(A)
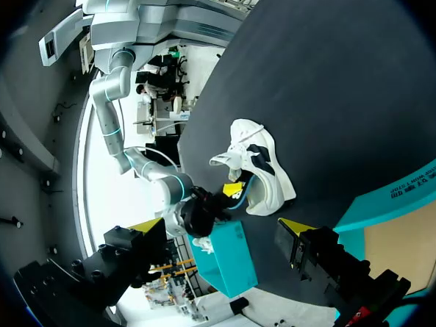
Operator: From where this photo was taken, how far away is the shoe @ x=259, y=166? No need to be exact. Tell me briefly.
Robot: 0.3 metres.
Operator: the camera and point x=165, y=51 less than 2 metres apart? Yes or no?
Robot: No.
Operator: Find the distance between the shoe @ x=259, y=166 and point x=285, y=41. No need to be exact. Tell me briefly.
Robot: Around 0.3 metres, point to point.
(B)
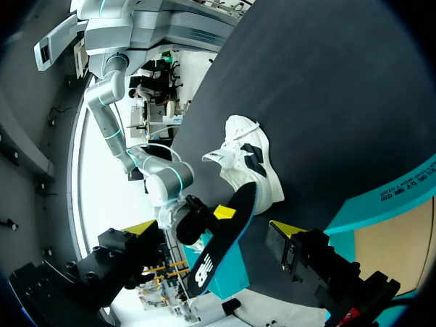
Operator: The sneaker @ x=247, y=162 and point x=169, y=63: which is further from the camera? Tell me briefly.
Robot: Point x=169, y=63, I'd say.
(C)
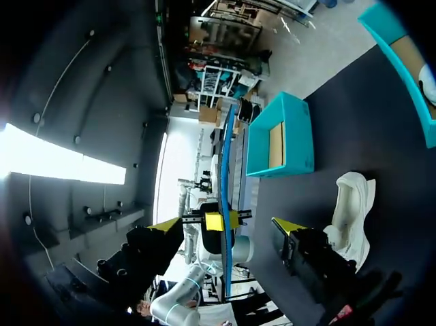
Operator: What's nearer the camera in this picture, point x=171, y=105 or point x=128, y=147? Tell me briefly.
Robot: It's point x=128, y=147.
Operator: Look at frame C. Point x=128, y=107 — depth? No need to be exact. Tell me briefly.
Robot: Depth: 2.9 metres.
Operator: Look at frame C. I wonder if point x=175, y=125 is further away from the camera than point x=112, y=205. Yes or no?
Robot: Yes.
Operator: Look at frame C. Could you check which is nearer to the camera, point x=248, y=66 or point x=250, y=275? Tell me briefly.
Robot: It looks like point x=250, y=275 is nearer.
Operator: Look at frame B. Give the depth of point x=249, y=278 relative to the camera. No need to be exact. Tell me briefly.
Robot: Roughly 0.5 metres from the viewpoint.
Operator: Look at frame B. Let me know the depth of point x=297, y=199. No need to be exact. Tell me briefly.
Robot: Somewhere near 0.3 metres.
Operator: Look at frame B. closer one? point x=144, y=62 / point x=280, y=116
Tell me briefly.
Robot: That would be point x=280, y=116.
